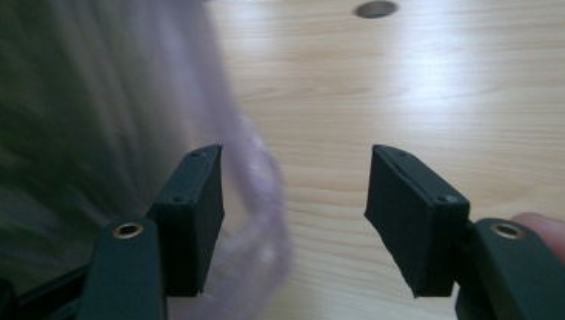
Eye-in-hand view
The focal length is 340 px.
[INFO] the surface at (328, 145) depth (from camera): 0.253 m.
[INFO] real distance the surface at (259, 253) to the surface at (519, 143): 0.182 m.
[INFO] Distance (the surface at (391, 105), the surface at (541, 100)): 0.101 m.
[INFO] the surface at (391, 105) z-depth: 0.271 m.
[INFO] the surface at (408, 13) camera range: 0.373 m.
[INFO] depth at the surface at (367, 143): 0.247 m.
